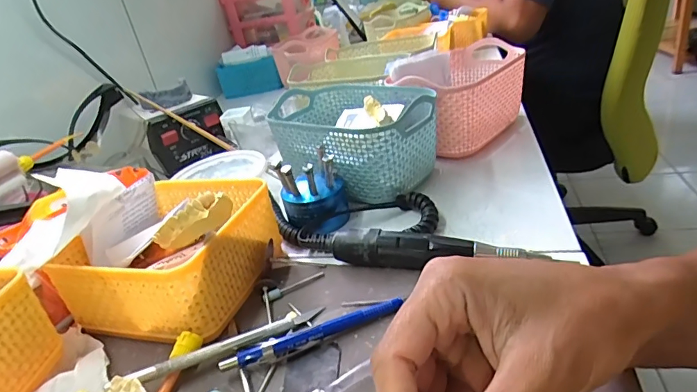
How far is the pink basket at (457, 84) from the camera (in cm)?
54.5
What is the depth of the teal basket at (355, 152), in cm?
48.2
